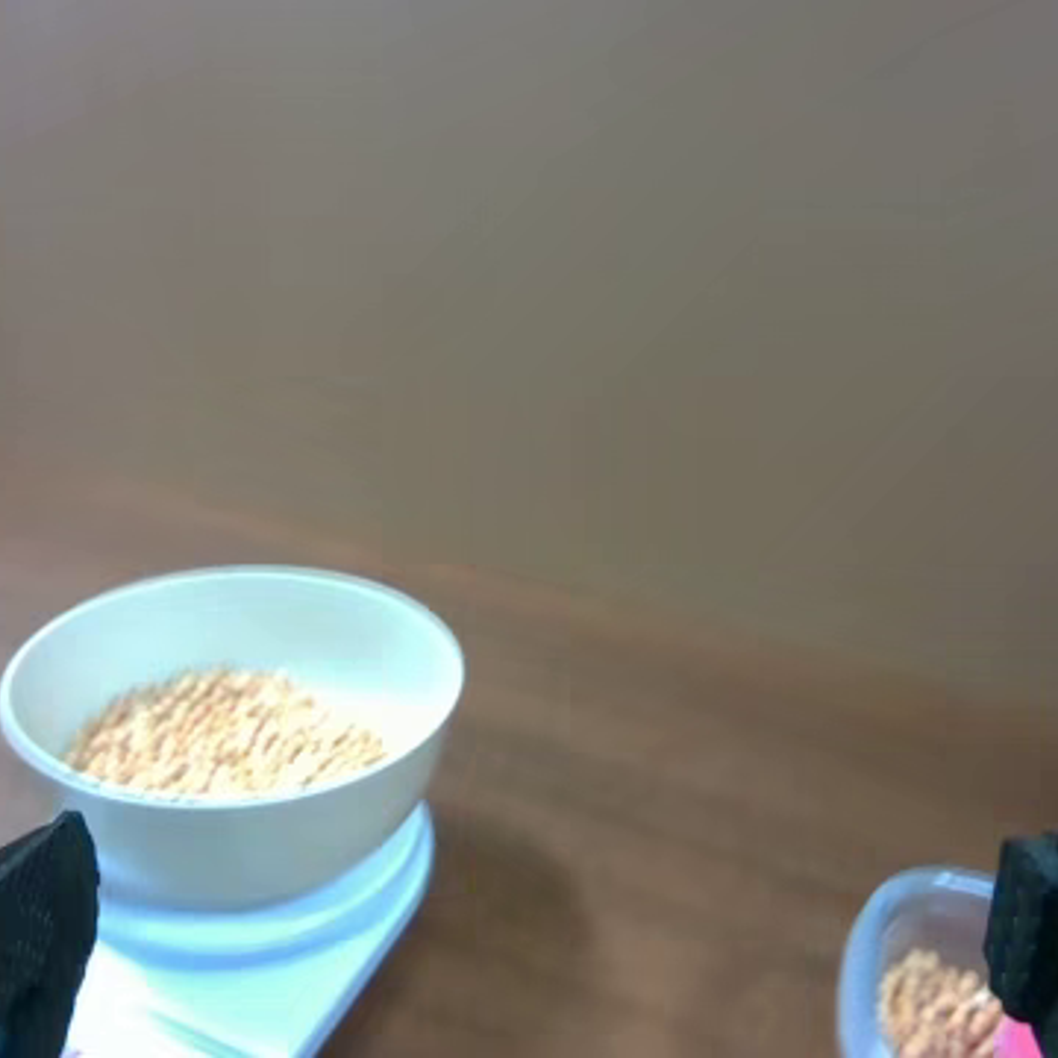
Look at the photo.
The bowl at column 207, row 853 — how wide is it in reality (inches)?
5.6 in
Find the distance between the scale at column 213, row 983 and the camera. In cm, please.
32.4 cm
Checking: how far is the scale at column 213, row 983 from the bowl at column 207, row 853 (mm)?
57 mm
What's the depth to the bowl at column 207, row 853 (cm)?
30.2 cm
